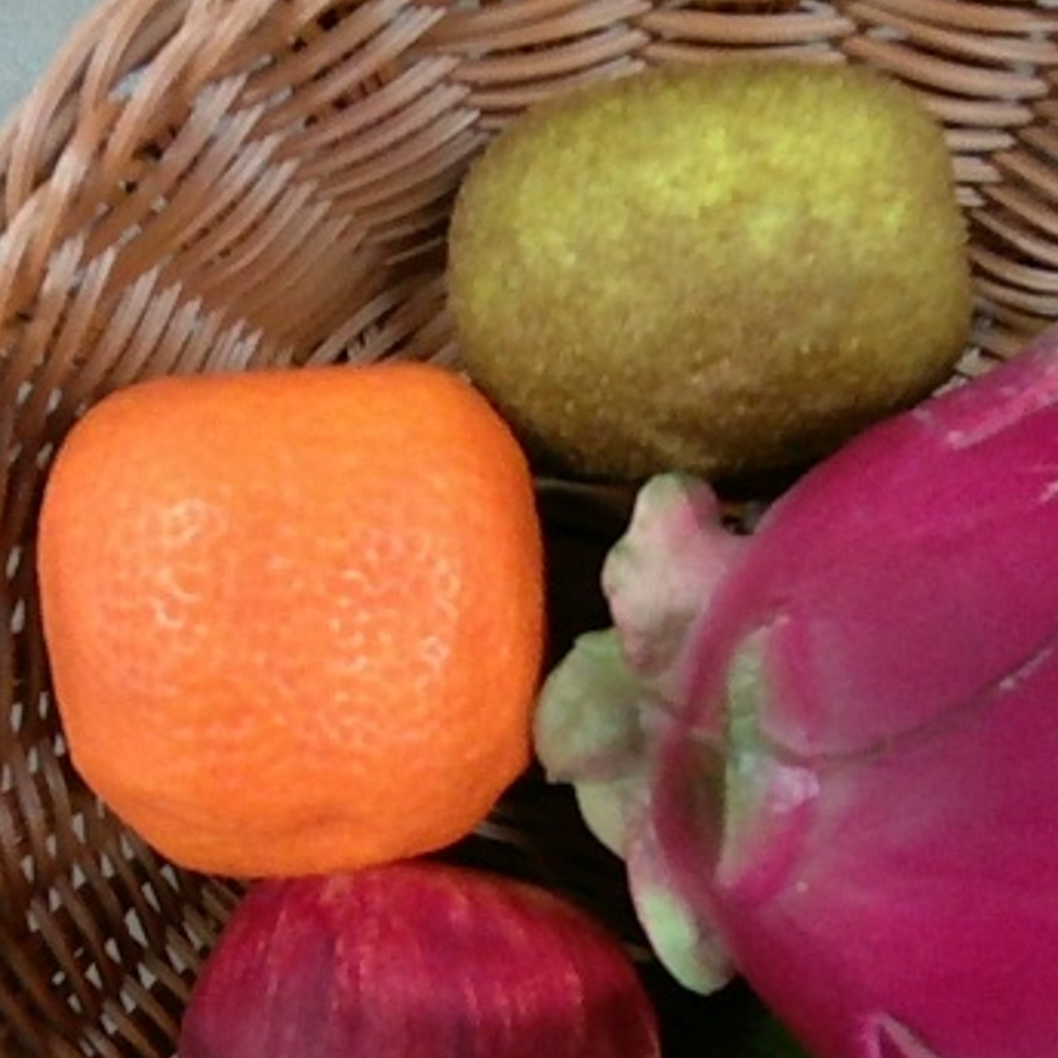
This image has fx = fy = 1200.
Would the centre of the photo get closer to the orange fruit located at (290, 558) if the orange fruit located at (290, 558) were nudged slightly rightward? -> yes
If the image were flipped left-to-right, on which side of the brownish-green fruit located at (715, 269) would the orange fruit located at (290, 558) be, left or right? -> right
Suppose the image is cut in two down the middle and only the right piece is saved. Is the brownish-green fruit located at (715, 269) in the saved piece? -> yes
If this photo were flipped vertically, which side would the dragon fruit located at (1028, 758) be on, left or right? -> right
